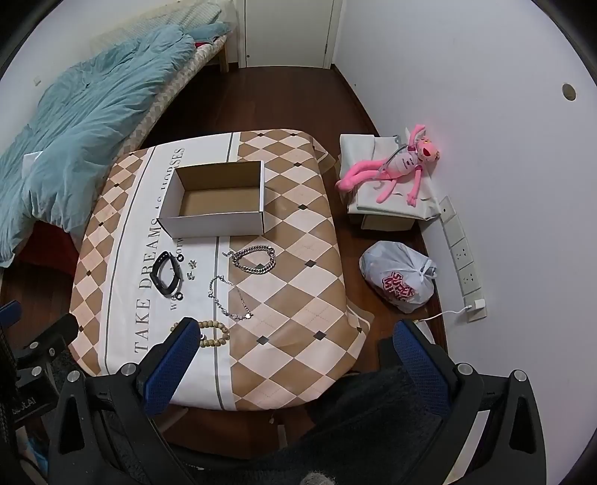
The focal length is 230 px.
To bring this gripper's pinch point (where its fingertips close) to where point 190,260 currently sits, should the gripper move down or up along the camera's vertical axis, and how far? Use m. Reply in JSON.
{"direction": "up", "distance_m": 0.024}

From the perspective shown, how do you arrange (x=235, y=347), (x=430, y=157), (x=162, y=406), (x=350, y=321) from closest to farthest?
(x=162, y=406), (x=235, y=347), (x=350, y=321), (x=430, y=157)

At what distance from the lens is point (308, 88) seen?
1.514m

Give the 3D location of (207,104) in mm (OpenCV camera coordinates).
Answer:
(-653, -1094, 1332)

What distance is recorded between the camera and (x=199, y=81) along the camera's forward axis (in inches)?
60.49

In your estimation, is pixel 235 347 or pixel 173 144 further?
pixel 173 144

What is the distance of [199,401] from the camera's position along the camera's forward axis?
0.913 feet

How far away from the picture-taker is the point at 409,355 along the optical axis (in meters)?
0.088

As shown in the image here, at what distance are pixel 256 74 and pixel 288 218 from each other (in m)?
2.037

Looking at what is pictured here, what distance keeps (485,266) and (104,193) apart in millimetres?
1073

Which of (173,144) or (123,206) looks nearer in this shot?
(123,206)

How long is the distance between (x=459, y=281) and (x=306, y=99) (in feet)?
5.040

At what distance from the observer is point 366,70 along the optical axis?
111.3 cm

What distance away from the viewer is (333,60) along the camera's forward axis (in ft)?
5.492

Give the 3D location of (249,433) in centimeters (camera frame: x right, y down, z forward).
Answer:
(-15.6, 59.7, 58.0)

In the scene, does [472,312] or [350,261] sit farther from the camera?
[350,261]

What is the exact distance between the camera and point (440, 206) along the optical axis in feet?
2.358

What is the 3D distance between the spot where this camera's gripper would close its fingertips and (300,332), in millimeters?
207

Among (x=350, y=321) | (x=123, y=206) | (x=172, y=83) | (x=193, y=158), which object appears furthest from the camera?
(x=172, y=83)

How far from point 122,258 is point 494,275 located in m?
0.915

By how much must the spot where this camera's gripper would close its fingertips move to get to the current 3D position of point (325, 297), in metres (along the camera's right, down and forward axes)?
(0.043, 0.030, 0.217)

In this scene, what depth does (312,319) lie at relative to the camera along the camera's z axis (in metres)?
0.330

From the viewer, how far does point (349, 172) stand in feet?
2.582

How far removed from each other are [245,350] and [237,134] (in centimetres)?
50.2

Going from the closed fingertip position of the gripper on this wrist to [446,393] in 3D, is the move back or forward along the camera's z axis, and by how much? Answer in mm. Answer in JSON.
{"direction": "back", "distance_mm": 74}

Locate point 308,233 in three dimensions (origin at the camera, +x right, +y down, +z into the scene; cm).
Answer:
(2.1, -3.5, 40.5)

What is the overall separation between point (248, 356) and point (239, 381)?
42mm
